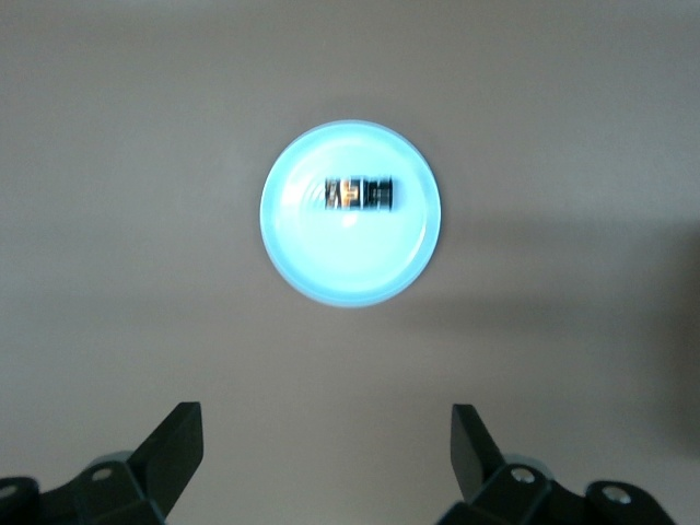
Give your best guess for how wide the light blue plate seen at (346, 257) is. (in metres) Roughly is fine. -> Approximately 0.18 metres.
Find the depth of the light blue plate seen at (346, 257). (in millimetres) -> That's 450 millimetres.
